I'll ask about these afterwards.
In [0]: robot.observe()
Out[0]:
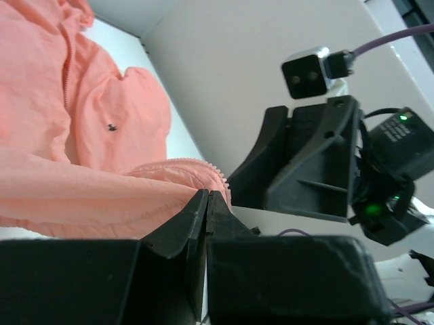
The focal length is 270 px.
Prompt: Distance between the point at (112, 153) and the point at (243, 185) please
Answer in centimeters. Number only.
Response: 29.6

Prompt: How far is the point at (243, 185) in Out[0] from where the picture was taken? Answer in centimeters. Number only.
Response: 19.9

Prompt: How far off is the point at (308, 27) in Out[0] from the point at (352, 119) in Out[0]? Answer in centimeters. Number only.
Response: 59.9

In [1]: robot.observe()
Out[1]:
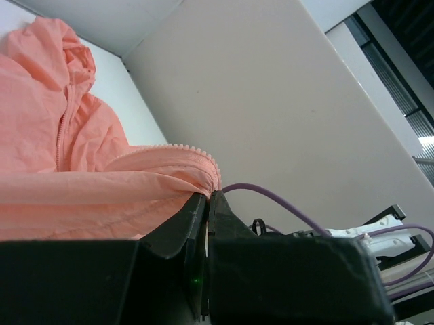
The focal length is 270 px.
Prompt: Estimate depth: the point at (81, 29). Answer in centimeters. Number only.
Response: 72.4

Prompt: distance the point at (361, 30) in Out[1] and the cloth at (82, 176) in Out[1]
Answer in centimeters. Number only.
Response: 443.9

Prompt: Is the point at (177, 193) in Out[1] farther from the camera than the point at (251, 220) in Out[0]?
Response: No

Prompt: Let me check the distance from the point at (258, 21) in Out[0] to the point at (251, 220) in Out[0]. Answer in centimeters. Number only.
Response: 60.1

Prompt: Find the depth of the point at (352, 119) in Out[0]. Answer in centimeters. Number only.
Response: 20.6

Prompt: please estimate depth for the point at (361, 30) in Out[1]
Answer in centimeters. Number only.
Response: 361.3

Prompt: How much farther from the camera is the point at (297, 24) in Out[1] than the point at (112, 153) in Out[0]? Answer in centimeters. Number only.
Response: 32.7

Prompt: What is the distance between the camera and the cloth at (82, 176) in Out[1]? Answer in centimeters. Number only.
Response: 15.2

